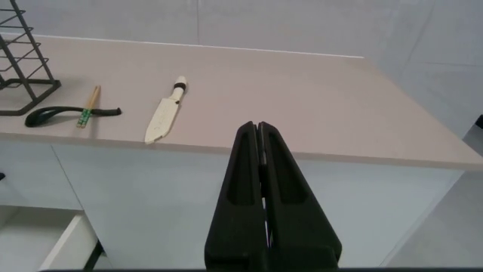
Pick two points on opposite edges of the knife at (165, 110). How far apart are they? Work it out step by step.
Physical span ~ 4.2 cm
Edge pixels: (158, 106), (176, 116)
Apparent span = sqrt((176 - 158)**2 + (116 - 106)**2) = 21 px
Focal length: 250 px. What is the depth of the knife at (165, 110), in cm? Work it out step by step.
Depth = focal length * physical span / apparent span = 250 * 4.2 / 21 = 50.0 cm
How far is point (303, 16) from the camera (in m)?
0.894
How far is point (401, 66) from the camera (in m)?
1.022
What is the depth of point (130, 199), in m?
0.593
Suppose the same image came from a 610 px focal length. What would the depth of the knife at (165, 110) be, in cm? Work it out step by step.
Depth = focal length * physical span / apparent span = 610 * 4.2 / 21 = 122.0 cm
